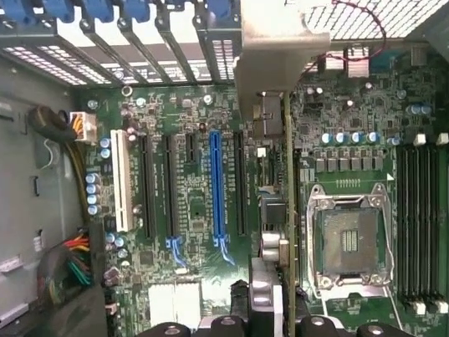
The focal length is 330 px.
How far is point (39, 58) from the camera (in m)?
0.207
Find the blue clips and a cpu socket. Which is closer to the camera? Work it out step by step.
Blue clips: pixel (98, 4), depth ≈ 16.3 cm
Cpu socket: pixel (347, 237), depth ≈ 29.4 cm
Compare the depths: 16.3 < 29.4
Closer: blue clips
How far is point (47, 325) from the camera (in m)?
0.198
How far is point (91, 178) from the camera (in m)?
0.281
